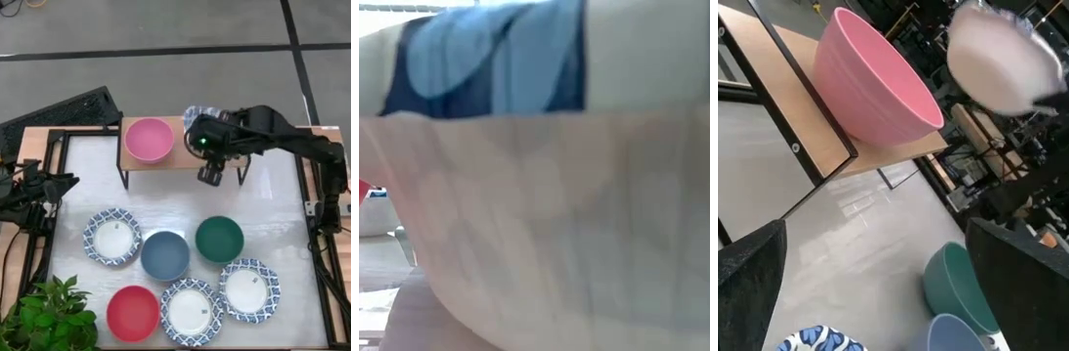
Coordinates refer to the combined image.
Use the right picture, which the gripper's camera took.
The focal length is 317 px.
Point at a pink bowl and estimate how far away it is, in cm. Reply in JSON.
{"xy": [874, 88], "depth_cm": 24.6}
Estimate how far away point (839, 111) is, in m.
0.270
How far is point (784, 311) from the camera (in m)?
0.324
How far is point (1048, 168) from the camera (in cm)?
65.1
